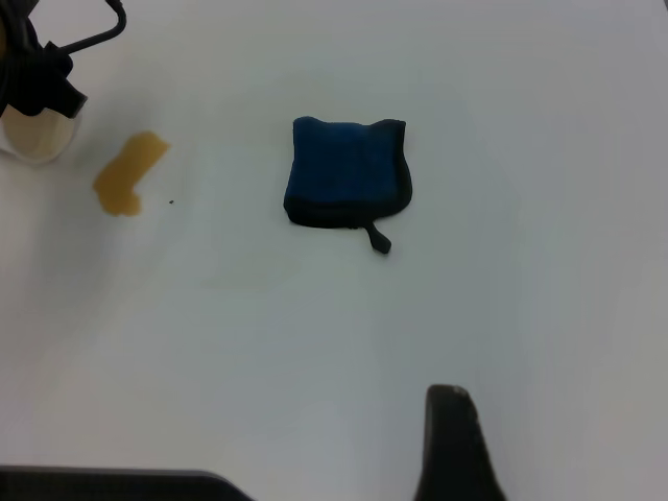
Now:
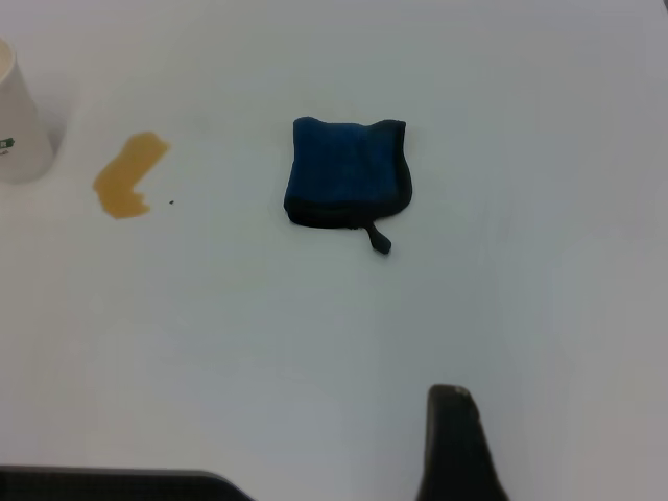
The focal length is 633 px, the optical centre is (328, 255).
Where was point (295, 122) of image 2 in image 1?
[295, 122]
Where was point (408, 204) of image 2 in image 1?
[408, 204]
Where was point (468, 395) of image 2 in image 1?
[466, 394]
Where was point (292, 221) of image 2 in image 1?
[292, 221]
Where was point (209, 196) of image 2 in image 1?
[208, 196]
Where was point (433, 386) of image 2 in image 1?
[431, 386]
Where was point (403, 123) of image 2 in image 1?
[403, 123]
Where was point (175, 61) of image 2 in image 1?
[176, 60]
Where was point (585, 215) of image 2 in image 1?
[584, 216]
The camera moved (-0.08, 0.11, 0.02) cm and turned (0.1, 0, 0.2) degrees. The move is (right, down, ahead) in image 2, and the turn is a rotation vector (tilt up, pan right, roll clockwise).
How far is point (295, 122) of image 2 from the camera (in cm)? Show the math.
In image 1: (295, 122)
Lens distortion: small
Corrected for the turn = (295, 122) rotated by (-0.1, 0, -0.2) degrees = (295, 123)
Parallax in y = 123 - 122 = 1 px, too small to triangulate
Estimated depth: about 62.8 cm
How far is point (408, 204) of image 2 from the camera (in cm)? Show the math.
In image 1: (408, 204)
Lens distortion: small
Corrected for the turn = (408, 204) rotated by (-0.1, 0, -0.2) degrees = (408, 205)
Parallax in y = 205 - 204 = 1 px, too small to triangulate
Estimated depth: about 58.2 cm
